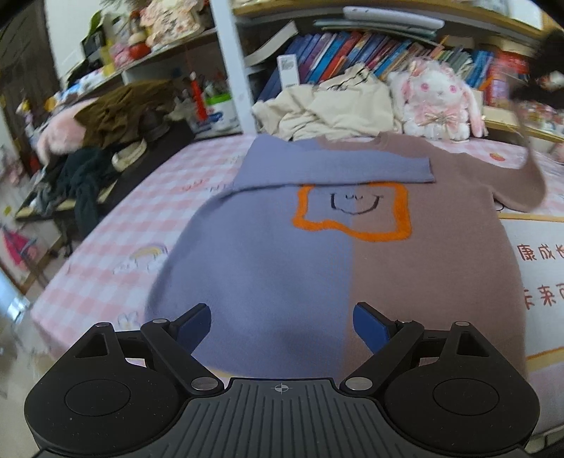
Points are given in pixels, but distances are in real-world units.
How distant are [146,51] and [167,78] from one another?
25.2cm

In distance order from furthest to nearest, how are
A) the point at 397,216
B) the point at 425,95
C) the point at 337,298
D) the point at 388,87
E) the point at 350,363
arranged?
the point at 388,87 → the point at 425,95 → the point at 397,216 → the point at 337,298 → the point at 350,363

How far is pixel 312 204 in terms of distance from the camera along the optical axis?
31.7 cm

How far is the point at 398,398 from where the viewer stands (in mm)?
51

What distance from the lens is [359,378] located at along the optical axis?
0.202 ft

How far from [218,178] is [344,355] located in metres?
0.367

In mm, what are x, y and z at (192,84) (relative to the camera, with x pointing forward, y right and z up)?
(566, -234, 414)

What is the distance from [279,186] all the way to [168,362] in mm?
316

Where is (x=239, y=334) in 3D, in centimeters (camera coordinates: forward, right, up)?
(19.9, -3.5, -7.3)

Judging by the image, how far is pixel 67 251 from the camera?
0.966 meters

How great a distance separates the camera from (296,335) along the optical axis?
188 mm

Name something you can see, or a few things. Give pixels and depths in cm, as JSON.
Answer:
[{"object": "bed", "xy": [106, 247], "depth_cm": 34.6}, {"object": "white-and-pink plush rabbit", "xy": [437, 99], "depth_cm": 38.9}, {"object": "cream garment", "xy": [328, 106], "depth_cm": 49.9}, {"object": "sweater", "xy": [317, 254], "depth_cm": 24.7}]

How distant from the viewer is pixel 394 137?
41.3 centimetres

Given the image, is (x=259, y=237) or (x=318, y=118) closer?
(x=259, y=237)

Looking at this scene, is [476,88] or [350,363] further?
[476,88]

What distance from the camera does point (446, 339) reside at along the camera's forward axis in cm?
7.8

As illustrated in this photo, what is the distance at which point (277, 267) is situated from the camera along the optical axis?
0.245 metres

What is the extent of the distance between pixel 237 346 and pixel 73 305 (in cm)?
25.0
